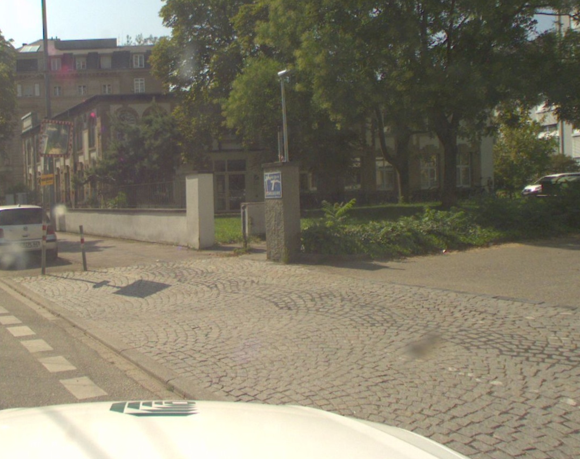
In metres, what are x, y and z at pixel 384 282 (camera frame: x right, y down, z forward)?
(1.29, 0.77, 8.58)

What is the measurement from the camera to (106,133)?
31818mm

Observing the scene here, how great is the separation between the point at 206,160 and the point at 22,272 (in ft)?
61.0

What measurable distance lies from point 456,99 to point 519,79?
2.61 metres

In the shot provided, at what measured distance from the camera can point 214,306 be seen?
7226 mm

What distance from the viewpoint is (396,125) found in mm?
15665

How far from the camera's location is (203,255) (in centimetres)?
1172

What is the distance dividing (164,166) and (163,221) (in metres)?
12.2

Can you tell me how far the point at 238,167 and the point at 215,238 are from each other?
21.7 m

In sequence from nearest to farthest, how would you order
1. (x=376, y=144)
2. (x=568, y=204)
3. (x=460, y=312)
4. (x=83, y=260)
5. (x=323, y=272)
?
(x=460, y=312) < (x=323, y=272) < (x=83, y=260) < (x=568, y=204) < (x=376, y=144)

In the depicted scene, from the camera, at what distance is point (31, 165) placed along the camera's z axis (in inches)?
1764

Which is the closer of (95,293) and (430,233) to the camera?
(95,293)

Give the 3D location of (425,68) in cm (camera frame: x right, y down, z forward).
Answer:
(339, -426, 1535)

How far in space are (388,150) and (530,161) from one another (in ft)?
71.2

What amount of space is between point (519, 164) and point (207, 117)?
3392cm

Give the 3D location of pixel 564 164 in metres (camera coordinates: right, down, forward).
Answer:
(25.01, -6.37, 59.38)

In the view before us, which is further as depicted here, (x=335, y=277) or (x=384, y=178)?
(x=384, y=178)

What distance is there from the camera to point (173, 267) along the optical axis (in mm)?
10096

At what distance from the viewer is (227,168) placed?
32.2 meters

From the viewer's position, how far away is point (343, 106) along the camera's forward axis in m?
16.2

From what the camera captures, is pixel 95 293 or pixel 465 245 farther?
pixel 465 245

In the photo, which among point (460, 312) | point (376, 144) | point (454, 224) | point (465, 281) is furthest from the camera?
point (376, 144)

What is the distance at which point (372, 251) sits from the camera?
10807 mm
